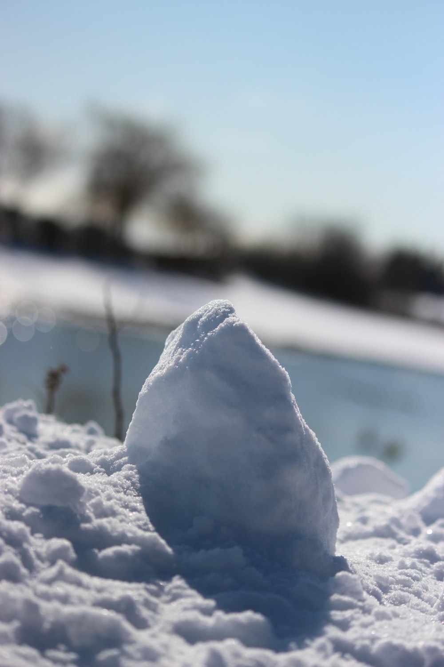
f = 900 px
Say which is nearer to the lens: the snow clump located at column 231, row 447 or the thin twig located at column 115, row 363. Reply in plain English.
Of the thin twig located at column 115, row 363 and the snow clump located at column 231, row 447, the one nearer the lens is the snow clump.
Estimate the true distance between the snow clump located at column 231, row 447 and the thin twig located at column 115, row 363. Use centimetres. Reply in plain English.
In the real scene, the snow clump located at column 231, row 447 and the thin twig located at column 115, row 363 are separated by 36.9 cm, point to point.
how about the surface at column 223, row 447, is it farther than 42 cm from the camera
yes
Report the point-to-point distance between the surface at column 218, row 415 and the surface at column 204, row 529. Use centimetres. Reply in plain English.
The distance from the surface at column 218, row 415 to the surface at column 204, row 529 is 7.1 cm.
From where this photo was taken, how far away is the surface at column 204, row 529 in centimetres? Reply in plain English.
In camera coordinates, the surface at column 204, row 529 has a depth of 55.4 cm.
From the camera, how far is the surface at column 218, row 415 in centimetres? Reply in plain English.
In camera coordinates, the surface at column 218, row 415 has a depth of 57.2 cm.
